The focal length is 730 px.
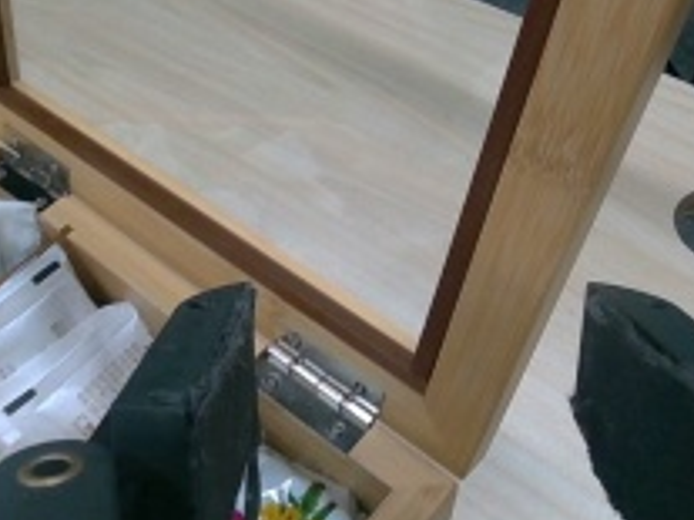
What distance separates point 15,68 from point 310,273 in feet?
0.45

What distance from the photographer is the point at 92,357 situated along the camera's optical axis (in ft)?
0.74

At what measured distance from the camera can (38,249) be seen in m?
0.24

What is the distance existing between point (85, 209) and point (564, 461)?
192 mm

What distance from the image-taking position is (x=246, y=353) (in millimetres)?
90

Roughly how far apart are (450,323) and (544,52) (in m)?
0.07

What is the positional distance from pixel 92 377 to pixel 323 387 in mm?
76

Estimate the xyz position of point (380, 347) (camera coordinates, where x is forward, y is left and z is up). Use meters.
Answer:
(0.190, -0.009, -0.023)

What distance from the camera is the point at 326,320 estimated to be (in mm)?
196

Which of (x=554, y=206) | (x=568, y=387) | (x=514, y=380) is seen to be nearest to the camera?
(x=554, y=206)

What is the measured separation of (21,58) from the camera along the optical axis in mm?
253

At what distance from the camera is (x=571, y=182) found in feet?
0.44

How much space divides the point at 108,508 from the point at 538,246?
0.10 m

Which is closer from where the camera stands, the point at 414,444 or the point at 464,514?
the point at 414,444

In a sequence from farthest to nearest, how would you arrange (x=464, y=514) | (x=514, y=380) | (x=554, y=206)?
1. (x=464, y=514)
2. (x=514, y=380)
3. (x=554, y=206)

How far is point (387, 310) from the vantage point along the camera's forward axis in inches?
7.60

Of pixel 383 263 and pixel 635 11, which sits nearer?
pixel 635 11

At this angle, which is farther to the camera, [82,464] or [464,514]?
[464,514]

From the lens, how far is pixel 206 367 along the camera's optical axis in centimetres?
7.8

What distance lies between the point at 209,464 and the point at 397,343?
12.0 centimetres

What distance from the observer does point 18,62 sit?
255mm

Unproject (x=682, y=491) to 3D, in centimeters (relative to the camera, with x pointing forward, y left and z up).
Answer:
(7.4, -3.5, -2.4)

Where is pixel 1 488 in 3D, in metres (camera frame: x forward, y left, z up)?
(0.064, 0.030, -0.020)
